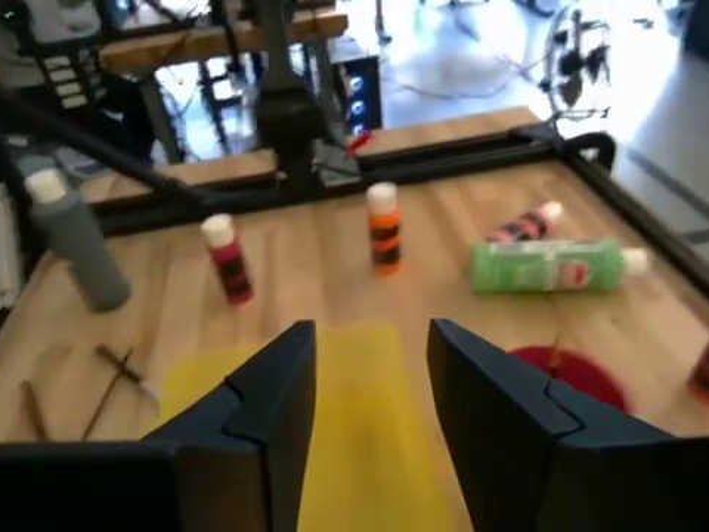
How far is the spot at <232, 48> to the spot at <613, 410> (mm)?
Somewhere around 1557 mm.

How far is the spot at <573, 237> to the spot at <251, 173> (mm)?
Somewhere around 456 mm.

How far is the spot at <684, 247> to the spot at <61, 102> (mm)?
Somewhere around 1762 mm.

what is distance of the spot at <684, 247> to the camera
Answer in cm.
That's 49.6 cm.

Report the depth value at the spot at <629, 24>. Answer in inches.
About 138.9 in from the camera.

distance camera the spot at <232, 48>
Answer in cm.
Approximately 141.5 cm.

